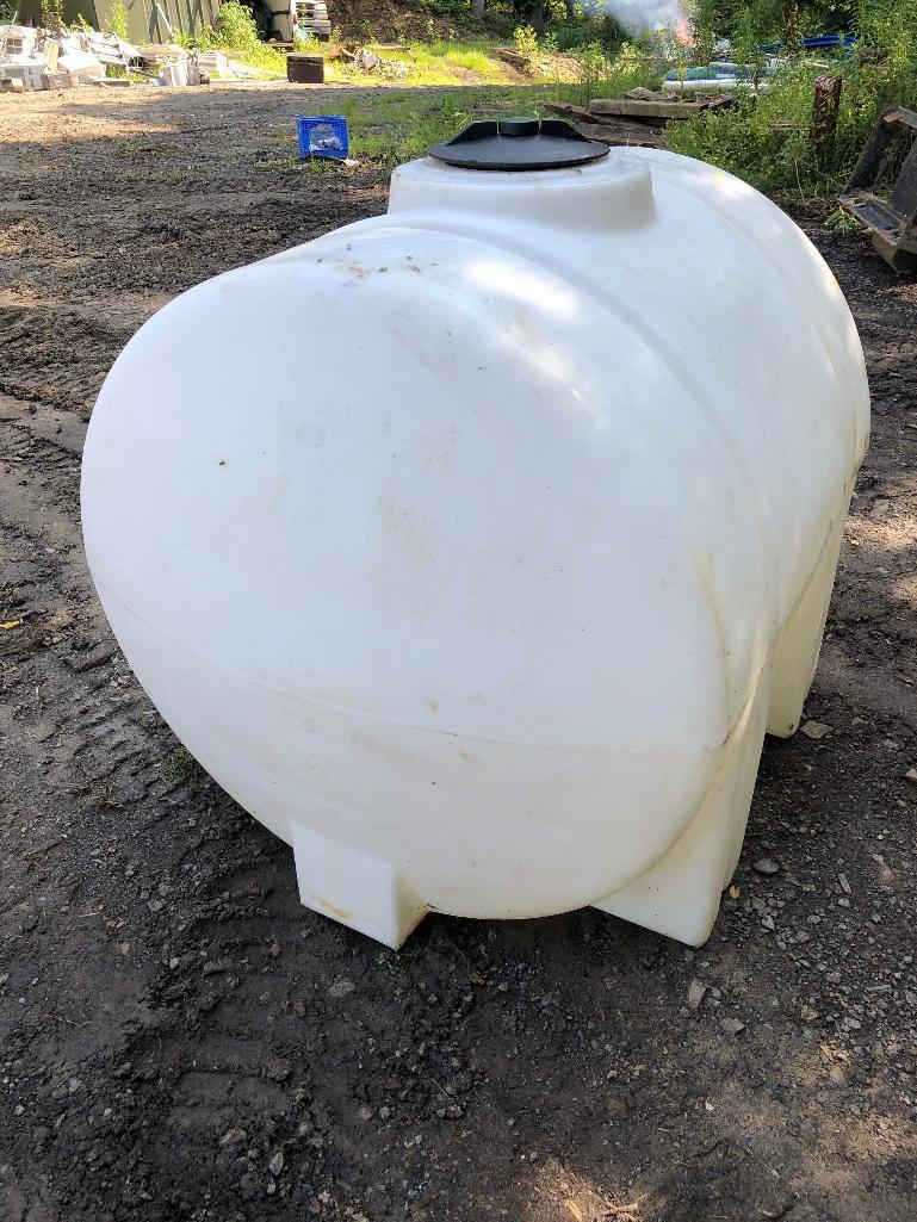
How far off is the black tank lid at pixel 519,146 from whoever took this picture?
A. 1.91 m
B. 4.20 m
C. 1.28 m
D. 2.83 m
D. 2.83 m
From the camera, how far is the tank mounting foot at pixel 354,888?
A. 4.62 m
B. 1.74 m
C. 2.84 m
D. 1.07 m
C. 2.84 m
Using depth, how far is the black tank lid at pixel 519,146 from the tank mounting foot at pixel 354,888?
A. 0.73 m
B. 2.36 m
C. 1.60 m
D. 1.08 m
C. 1.60 m
How far is pixel 865,943 located from the white plastic container at pixel 491,534?
A. 1.50 m
B. 3.03 m
A. 1.50 m
is the camera less than 2 m away from pixel 865,943
A. No
B. Yes
A. No
please estimate depth for pixel 16,967
A. 3.09 m
B. 5.06 m
C. 8.30 m
D. 13.62 m
A. 3.09 m
I'd like to know how much farther pixel 551,1022 is than pixel 643,452 from where the camera is.
A. 0.69 m
B. 0.45 m
A. 0.69 m
The white plastic container at pixel 491,534 closer than 0.99 m to the lens?
A. No
B. Yes
A. No
